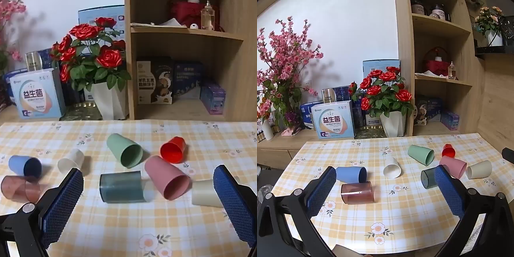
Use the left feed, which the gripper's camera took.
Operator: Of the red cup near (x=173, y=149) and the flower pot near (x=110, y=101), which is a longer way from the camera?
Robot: the flower pot
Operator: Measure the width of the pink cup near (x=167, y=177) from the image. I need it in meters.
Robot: about 0.065 m
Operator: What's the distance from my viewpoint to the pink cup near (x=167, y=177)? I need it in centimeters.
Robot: about 36.4 cm
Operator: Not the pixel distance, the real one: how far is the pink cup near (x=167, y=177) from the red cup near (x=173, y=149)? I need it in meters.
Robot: about 0.156 m
